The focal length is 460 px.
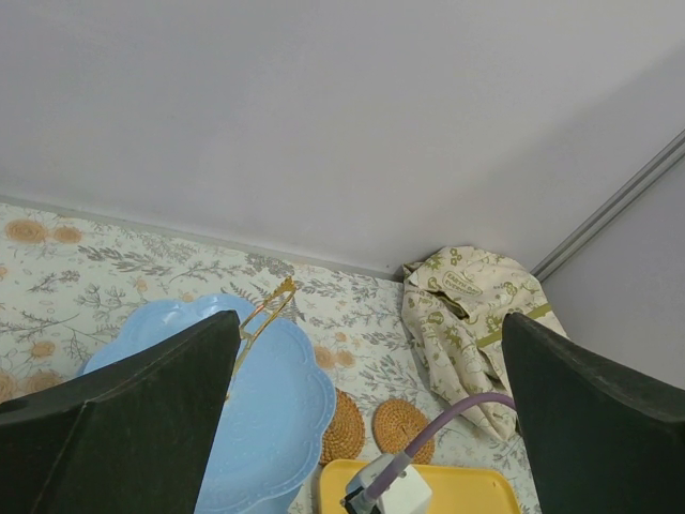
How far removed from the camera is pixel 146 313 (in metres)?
0.313

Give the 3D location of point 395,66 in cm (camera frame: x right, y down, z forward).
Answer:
(6.8, -24.0, 57.8)

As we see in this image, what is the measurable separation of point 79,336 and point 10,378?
72mm

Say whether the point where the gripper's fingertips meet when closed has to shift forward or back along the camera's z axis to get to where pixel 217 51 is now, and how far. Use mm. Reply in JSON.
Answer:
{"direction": "forward", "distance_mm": 372}

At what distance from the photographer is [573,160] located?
2.545 ft

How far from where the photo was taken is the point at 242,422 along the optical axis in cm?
30.2

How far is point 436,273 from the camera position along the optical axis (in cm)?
84.0

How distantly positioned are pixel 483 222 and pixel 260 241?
407mm

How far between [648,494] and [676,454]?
1.1 centimetres

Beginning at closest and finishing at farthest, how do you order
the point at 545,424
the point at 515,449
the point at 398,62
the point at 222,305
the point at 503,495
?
1. the point at 545,424
2. the point at 222,305
3. the point at 398,62
4. the point at 503,495
5. the point at 515,449

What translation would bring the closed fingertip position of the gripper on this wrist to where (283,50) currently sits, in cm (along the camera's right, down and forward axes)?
(-7.7, -25.7, 38.6)

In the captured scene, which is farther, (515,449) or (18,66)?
(515,449)

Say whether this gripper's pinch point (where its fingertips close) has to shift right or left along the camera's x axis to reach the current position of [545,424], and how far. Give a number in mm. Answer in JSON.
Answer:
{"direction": "right", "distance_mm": 40}

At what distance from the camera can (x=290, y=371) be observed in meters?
0.337

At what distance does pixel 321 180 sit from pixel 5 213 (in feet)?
1.274

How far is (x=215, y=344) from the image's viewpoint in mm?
132

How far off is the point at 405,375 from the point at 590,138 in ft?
1.648

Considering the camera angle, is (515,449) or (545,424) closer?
(545,424)

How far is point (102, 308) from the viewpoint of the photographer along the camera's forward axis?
542 mm

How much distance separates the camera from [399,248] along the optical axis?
848 millimetres

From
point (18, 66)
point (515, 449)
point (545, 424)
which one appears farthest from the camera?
point (515, 449)

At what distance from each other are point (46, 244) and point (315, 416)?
0.427 meters

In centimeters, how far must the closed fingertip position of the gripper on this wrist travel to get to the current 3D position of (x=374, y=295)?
65.4

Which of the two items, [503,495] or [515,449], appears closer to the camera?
[503,495]

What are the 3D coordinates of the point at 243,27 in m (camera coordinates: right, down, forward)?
(-0.106, -0.248, 0.507)

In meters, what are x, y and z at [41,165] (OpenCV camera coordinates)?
(-0.360, -0.110, 0.578)

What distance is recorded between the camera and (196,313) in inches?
13.18
